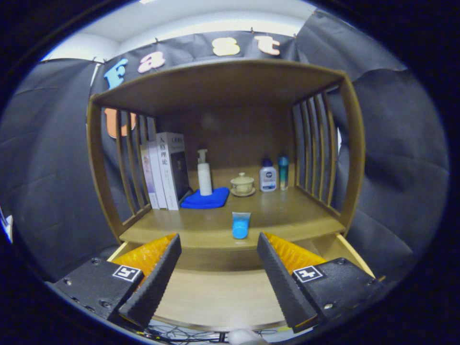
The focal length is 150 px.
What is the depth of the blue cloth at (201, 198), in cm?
49.4
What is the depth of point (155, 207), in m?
0.468
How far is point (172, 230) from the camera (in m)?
0.333
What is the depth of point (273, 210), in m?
0.405
